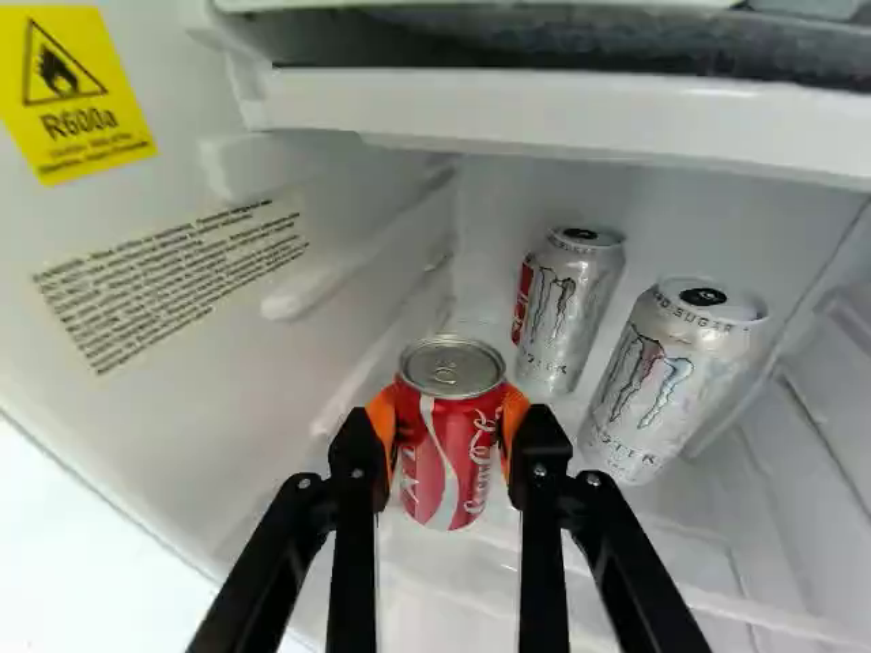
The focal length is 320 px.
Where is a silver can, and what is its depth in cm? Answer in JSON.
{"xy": [690, 333], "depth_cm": 16.1}
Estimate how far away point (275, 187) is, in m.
0.13
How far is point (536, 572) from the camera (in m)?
0.09
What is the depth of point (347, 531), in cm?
10.4
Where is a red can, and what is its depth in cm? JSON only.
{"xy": [452, 387], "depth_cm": 14.9}
